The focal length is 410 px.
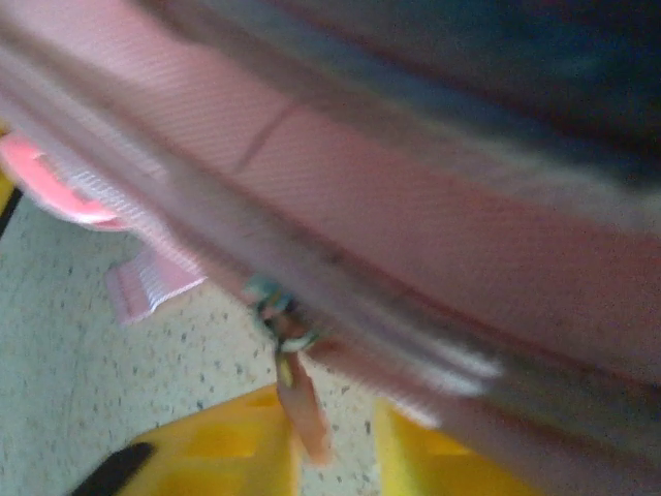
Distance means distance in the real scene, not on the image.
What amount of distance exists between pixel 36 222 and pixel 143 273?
8.2 cm

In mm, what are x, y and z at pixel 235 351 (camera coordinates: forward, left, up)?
(157, 37, -39)

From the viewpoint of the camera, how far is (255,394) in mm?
83

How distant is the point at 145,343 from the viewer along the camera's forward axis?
178 millimetres

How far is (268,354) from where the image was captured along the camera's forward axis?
0.151m

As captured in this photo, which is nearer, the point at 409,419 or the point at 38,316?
the point at 409,419

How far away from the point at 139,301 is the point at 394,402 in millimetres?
145

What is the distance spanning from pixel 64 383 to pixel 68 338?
0.95 inches

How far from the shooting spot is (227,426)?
0.071m

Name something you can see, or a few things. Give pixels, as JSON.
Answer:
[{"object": "metal slider", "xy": [277, 309]}]

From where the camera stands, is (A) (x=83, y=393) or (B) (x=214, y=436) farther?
(A) (x=83, y=393)

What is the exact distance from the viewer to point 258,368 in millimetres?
153

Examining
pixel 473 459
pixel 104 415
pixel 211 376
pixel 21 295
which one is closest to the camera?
pixel 473 459

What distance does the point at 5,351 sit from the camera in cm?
22.4

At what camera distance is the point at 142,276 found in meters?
0.176

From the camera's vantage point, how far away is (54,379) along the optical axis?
0.677 feet

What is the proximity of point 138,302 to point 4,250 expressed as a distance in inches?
4.22

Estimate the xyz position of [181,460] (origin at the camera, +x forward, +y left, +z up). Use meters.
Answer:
(0.060, 0.023, -0.031)
